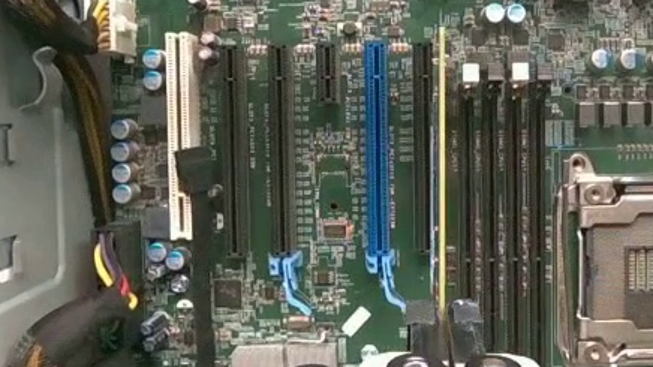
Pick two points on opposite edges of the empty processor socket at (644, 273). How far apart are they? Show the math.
Physical size: about 8.4 cm
Edges: (643, 176), (646, 365)
Size in the image = sqrt((646 - 643)^2 + (365 - 176)^2) = 189 px
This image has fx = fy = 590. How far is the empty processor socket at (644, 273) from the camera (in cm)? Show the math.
Distance = focal length * physical size / size in the image = 590 * 8.4 / 189 = 26.2 cm
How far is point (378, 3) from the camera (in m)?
0.258
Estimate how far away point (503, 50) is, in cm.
25.9
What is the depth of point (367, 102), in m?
0.249
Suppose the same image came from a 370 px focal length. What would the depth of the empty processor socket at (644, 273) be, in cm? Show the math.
Distance = focal length * physical size / size in the image = 370 * 8.4 / 189 = 16.4 cm
